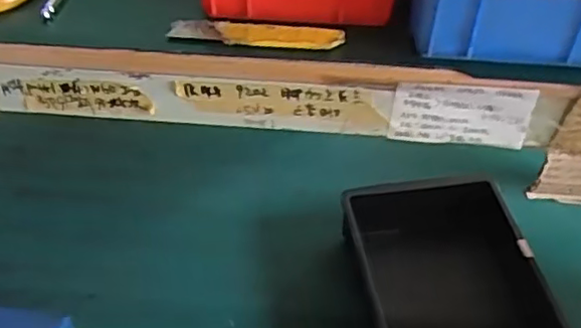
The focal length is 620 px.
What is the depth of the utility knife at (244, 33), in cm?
38.0
